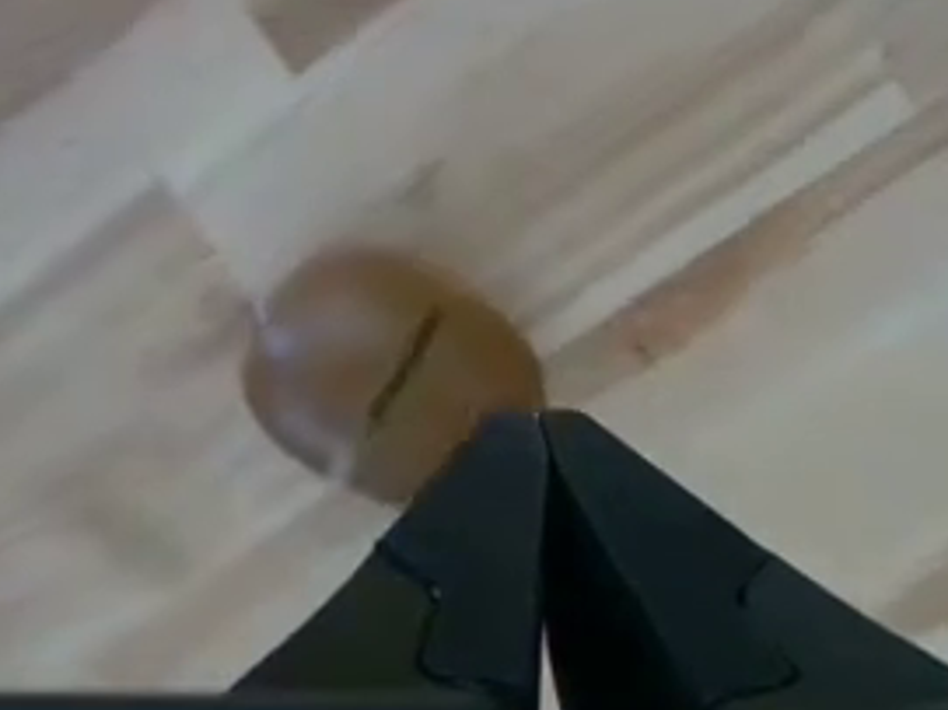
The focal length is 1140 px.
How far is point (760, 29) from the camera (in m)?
0.26
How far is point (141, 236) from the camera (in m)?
0.27
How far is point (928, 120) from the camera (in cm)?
26.2
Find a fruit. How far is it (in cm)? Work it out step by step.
Position in the image: (386, 368)
Edges: (272, 439), (479, 295)
Size in pixels = sqrt((479 - 272)**2 + (439 - 295)**2) = 252 px
Physical size ~ 5.5 cm
Distance = focal length * physical size / size in pixels = 1140 * 5.5 / 252 = 24.9 cm
